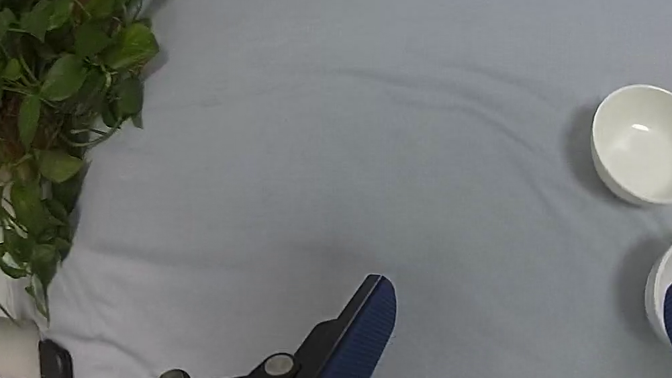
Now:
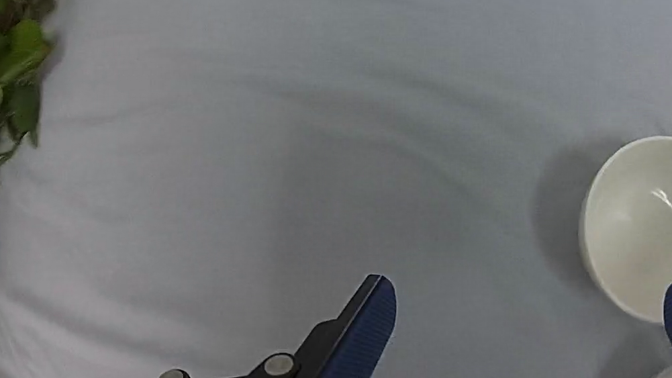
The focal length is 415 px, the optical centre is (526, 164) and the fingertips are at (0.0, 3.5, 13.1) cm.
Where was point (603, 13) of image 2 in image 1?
[596, 18]
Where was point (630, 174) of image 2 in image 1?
[621, 112]
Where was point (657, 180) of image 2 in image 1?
[643, 117]
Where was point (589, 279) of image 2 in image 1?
[603, 188]
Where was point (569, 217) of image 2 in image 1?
[584, 146]
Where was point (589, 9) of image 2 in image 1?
[586, 16]
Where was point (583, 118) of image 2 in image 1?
[589, 86]
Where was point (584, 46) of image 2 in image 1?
[585, 40]
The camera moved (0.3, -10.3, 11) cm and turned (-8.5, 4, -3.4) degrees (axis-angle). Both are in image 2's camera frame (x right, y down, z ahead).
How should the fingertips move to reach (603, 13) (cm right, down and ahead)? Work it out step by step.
Match in image 1: (596, 18)
Lens distortion: small
Corrected for the turn = (596, 18) rotated by (8.5, -4, 3.4) degrees = (581, -50)
Shift in y = -50 - 13 = -63 px
Pixels from centre = -50 - 164 = -214 px
Depth = (focal length × move down - pixels from centre × move ahead) / shift = (415 × (-10.3) - (-214) × 11) / (-63) = (-4274.5 - (-2354)) / (-63) = -1920.5 / (-63) = 30.5 cm
Right of the camera ≈ 6.0 cm
Down from the camera ≈ -11.8 cm
From the fingertips = (right, down, depth) - fingertips = (6.0, -11.8, 30.5) - (0.0, 3.5, 13.1) = (6.0, -15.3, 17.4) cm
Between the fingers? no
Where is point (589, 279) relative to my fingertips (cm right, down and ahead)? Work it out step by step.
Match in image 1: (603, 188)
Lens distortion: small
Corrected for the turn = (603, 188) rotated by (8.5, -4, 3.4) degrees = (574, 130)
Shift in y = 130 - 279 = -149 px
Pixels from centre = 130 - 164 = -34 px
Depth = (focal length × move down - pixels from centre × move ahead) / shift = (415 × (-10.3) - (-34) × 11) / (-149) = (-4274.5 - (-374)) / (-149) = -3900.5 / (-149) = 26.2 cm
Right of the camera ≈ 4.1 cm
Down from the camera ≈ 7.5 cm
From the fingertips = (right, down, depth) - fingertips = (4.1, 7.5, 26.2) - (0.0, 3.5, 13.1) = (4.1, 4.0, 13.1) cm
Between the fingers? no
